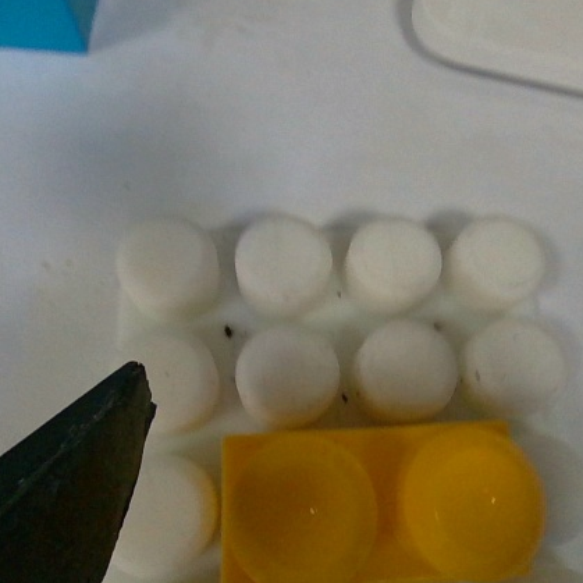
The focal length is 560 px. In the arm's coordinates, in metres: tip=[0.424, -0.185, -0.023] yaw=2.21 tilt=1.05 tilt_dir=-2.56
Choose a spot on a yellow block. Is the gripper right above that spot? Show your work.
Yellow block: at (372, 504)
Spot straight below the gripper: (336, 444)
Offset right in the image ≈ 0.000 m
Offset up in the image ≈ -0.020 m
Image right, in the arm's axes = (cos(yaw), sin(yaw)) = (cos(2.21), sin(2.21)) = (-0.597, 0.803)
Image up, in the arm's axes = (-sin(yaw), cos(yaw)) = (-0.803, -0.597)
Move = offset right × image right + offset up × image up = 0.000 × (-0.597, 0.803) + (-0.020) × (-0.803, -0.597) = (0.016, 0.012) m
Target = tip + move = (0.424, -0.185) + (0.016, 0.012) = (0.440, -0.173) m
Length of the move = √(0.016² + 0.012²) = 0.02000 m
Lined up (within 0.02 m)? 0.02000 ≥ 0.02, so no
